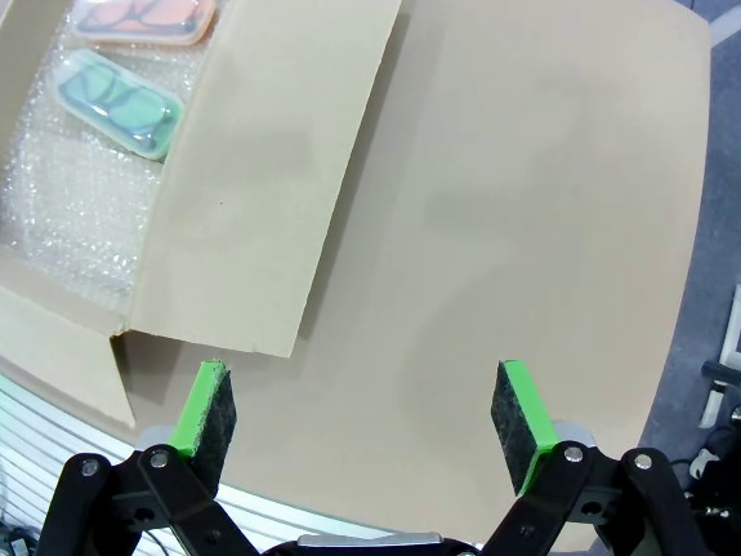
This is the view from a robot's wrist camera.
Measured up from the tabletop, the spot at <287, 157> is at 5.6cm.
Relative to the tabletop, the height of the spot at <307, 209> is 4.3cm.
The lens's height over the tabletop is 38.4cm.
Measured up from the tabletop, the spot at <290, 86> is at 6.4cm.
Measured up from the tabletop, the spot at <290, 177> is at 5.3cm.
